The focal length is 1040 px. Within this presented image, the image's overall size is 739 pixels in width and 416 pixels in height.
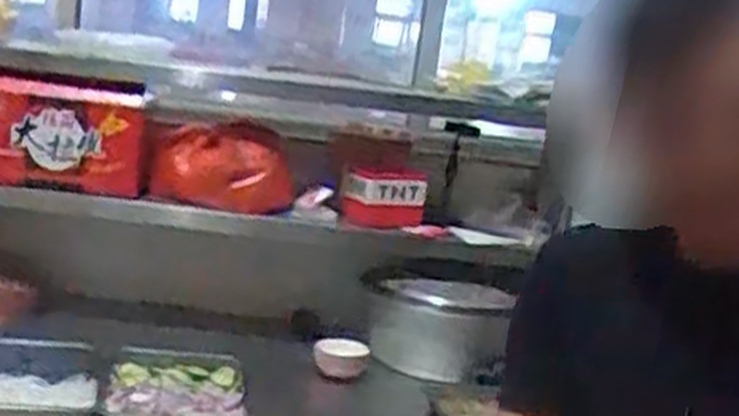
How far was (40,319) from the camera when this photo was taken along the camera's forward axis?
1.928 meters

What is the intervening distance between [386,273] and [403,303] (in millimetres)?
72

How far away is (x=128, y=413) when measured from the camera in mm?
1631

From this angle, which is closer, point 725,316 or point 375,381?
point 725,316

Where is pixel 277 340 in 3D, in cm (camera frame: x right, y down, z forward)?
(-18.7, 26.9, 210.2)

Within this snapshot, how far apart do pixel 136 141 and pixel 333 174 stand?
1.401 ft

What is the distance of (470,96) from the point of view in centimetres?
211.8

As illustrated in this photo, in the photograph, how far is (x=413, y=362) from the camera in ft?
7.144

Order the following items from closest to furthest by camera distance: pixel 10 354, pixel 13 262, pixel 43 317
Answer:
pixel 10 354
pixel 43 317
pixel 13 262

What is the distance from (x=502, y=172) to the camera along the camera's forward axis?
236.6 centimetres

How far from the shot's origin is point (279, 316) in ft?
7.142

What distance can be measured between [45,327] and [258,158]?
1.716 feet

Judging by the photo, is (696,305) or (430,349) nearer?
(696,305)

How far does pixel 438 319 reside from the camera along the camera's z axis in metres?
2.109

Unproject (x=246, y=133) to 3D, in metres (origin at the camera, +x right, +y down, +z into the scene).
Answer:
(-0.250, -0.151, 2.100)

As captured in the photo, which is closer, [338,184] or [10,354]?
[10,354]

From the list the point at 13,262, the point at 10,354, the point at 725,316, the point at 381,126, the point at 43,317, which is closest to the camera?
the point at 725,316

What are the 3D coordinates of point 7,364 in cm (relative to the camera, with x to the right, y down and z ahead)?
(-63.6, 27.3, 176.9)

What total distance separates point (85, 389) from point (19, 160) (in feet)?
1.773

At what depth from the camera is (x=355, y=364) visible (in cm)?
198.7

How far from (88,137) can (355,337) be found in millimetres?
648

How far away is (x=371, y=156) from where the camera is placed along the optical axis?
8.336ft

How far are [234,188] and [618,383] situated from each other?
1098 millimetres
